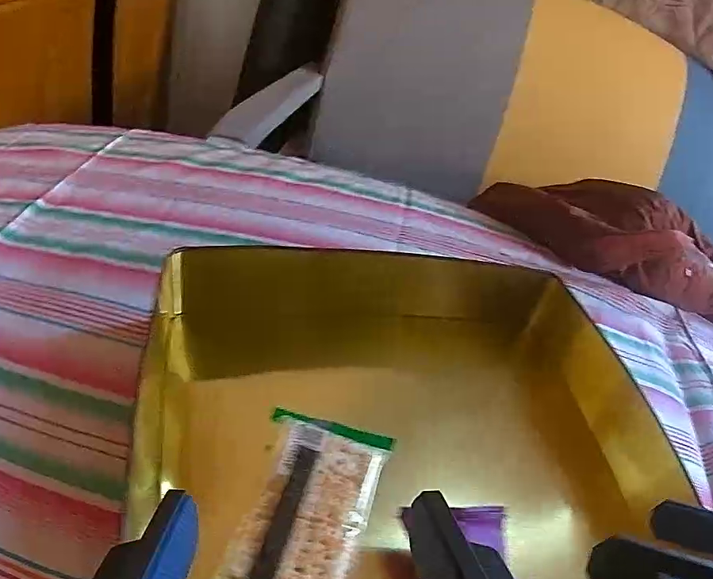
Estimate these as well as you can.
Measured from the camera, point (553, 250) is 486 millimetres away.
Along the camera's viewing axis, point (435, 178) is 1006 millimetres out.
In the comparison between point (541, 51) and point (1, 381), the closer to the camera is point (1, 381).
